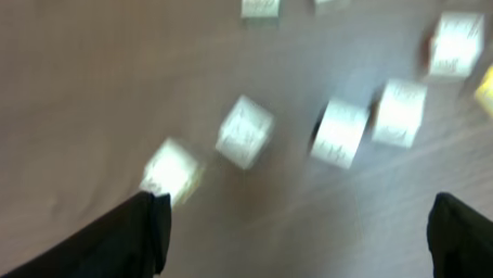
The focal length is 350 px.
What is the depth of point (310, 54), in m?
0.298
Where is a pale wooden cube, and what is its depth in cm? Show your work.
Location: (249, 121)
Endpoints: (225, 120), (263, 145)
Size in the image = sqrt((263 - 225)^2 + (145 - 120)^2) = 45 px
Real size ≈ 3.4 cm
Depth = focal length * real size / size in the image = 350 * 3.4 / 45 = 26.4 cm
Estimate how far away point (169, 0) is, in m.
0.316
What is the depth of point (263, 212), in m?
0.279
